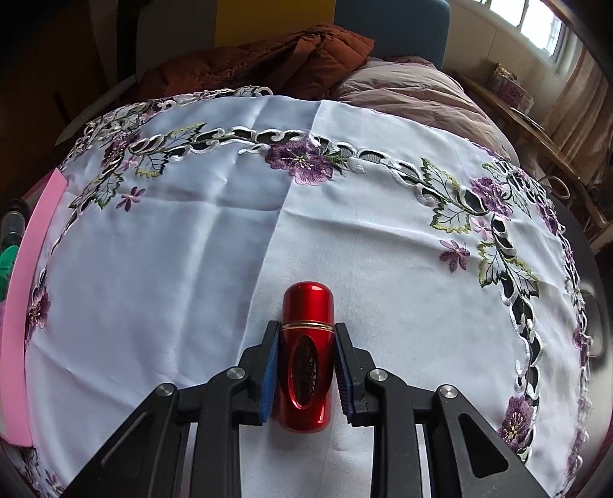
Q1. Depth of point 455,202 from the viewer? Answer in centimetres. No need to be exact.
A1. 18 cm

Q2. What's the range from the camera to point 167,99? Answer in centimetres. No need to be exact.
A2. 23 cm

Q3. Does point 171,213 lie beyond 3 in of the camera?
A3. yes

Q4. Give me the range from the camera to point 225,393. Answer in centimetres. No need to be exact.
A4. 6 cm

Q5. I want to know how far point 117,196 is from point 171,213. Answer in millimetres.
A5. 72 mm

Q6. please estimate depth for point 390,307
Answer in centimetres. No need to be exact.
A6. 13 cm

